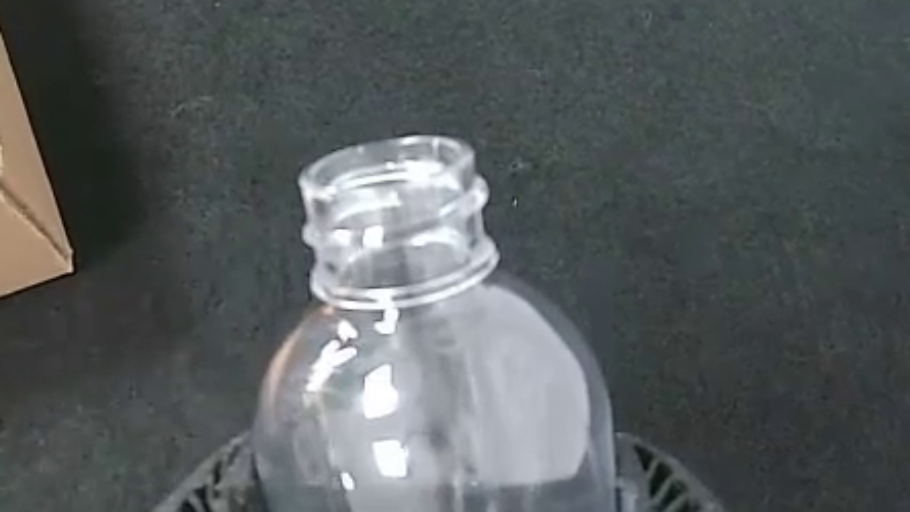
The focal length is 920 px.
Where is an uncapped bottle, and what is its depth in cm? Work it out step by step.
Location: (423, 369)
Edges: (264, 494), (614, 485)
Size in pixels = sqrt((614 - 264)**2 + (494 - 485)**2) = 350 px
True size ~ 4.8 cm
Depth = focal length * true size / size in pixels = 920 * 4.8 / 350 = 12.6 cm
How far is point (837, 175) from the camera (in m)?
0.259
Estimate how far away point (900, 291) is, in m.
0.249
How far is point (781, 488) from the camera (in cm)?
23.5
